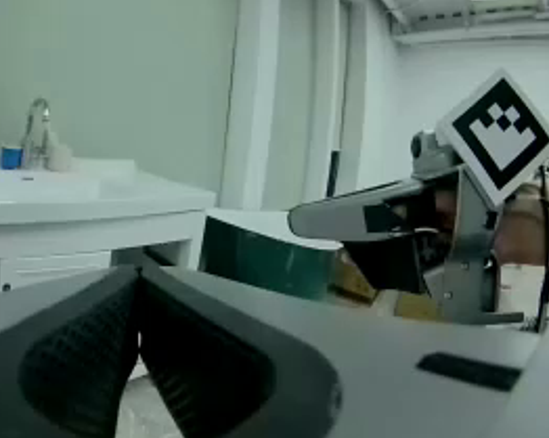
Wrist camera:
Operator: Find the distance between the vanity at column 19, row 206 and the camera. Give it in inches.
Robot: 21.0
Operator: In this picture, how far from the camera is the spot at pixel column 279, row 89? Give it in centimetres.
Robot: 235.1
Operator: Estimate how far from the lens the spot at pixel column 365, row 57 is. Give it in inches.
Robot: 124.7
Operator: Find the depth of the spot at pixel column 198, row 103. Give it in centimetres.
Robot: 171.6
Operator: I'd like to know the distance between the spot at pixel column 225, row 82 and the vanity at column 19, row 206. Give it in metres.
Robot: 1.589
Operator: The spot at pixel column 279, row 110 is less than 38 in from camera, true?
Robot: no
